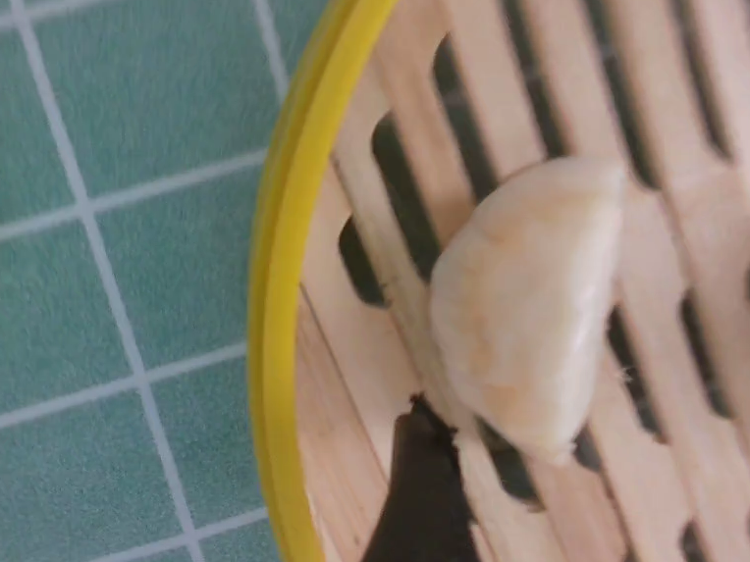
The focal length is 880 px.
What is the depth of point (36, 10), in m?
0.177
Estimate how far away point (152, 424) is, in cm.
20.2
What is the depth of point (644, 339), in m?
0.179
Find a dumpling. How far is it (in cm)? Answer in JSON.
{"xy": [524, 266], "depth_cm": 15.3}
